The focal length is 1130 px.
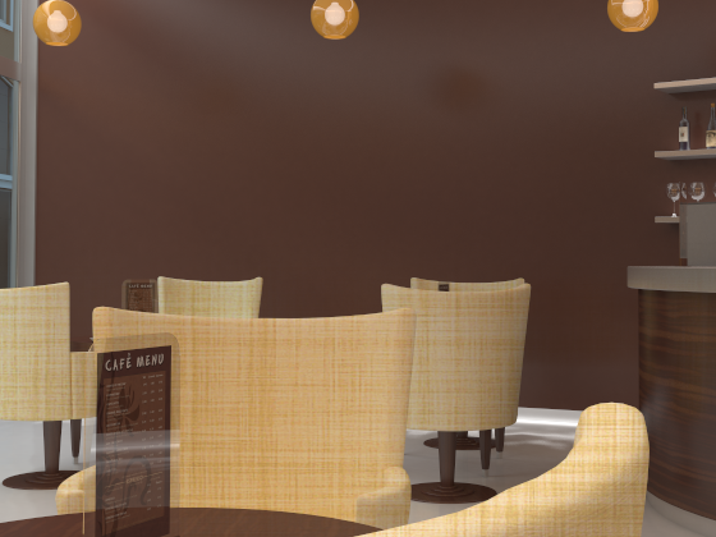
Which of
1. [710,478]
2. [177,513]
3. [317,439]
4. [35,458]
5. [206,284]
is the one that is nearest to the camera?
[177,513]

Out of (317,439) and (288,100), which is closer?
(317,439)

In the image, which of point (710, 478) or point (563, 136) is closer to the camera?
point (710, 478)

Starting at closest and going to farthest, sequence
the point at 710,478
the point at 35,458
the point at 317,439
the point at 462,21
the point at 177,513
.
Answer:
the point at 177,513 → the point at 317,439 → the point at 710,478 → the point at 35,458 → the point at 462,21

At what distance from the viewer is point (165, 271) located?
8713 mm

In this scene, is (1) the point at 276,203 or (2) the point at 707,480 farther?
(1) the point at 276,203

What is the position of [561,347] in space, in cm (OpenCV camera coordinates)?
(141, 54, 783)

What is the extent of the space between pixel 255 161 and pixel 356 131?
815 millimetres

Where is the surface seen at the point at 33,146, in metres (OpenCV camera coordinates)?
(-2.52, -0.95, 8.87)

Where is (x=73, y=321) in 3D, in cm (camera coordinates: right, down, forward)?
(-219, 41, 884)

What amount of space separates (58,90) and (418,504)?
200 inches

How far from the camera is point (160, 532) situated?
1682 mm

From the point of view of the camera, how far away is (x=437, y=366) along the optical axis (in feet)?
17.0

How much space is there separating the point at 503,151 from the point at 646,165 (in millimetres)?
1032

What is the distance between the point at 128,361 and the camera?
63.5 inches

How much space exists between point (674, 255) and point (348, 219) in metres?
2.38

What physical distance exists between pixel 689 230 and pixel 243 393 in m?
3.96

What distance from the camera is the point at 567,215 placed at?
781 centimetres

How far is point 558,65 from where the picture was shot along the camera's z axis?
7.83 m

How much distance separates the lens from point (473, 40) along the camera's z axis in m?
8.08

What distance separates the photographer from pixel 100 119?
8798mm

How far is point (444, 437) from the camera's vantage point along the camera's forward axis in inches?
216

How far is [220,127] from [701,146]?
3548 mm
